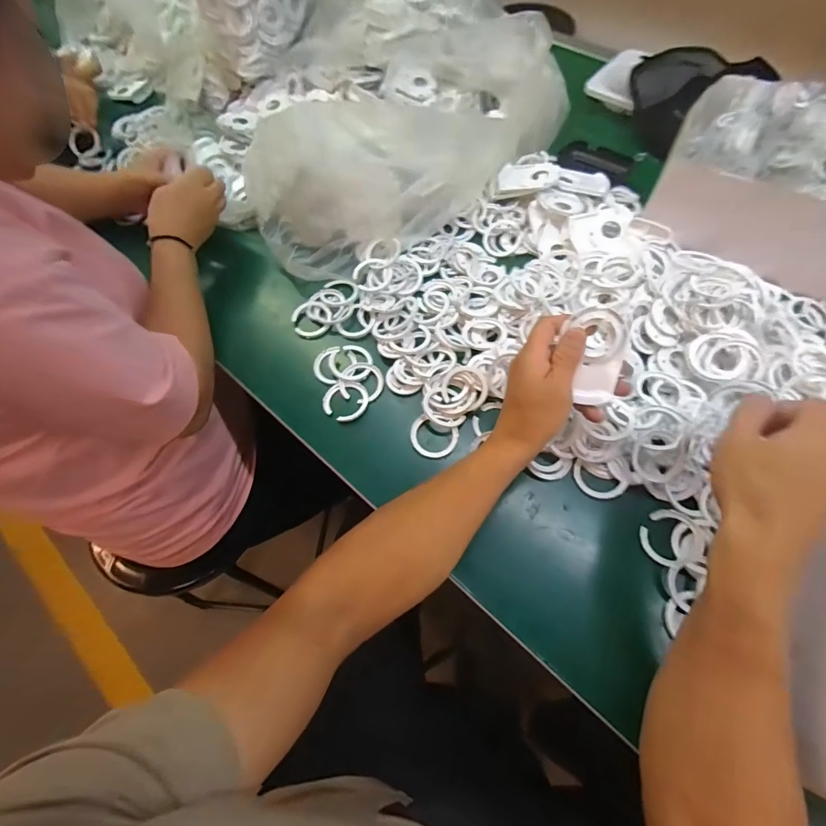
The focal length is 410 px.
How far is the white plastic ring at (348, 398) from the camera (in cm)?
47.7
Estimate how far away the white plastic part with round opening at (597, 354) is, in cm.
36.4
